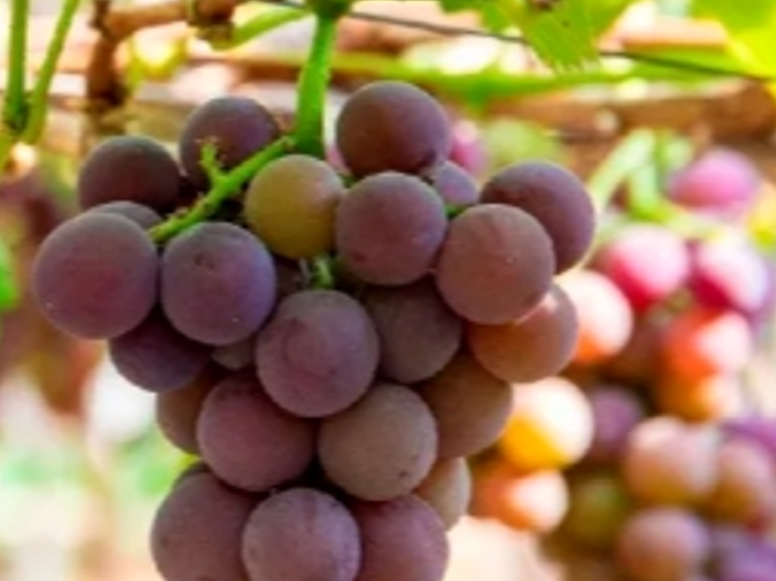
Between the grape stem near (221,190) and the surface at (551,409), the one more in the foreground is the grape stem near (221,190).
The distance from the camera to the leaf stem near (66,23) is 64.9 cm.
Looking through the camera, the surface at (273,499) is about 57.6 cm away.
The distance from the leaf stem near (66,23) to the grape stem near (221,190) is 7.7 cm.
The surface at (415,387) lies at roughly 58.5 cm from the camera.
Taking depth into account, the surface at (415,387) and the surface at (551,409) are 34.5 cm apart.
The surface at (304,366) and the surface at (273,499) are 2.8 cm apart.
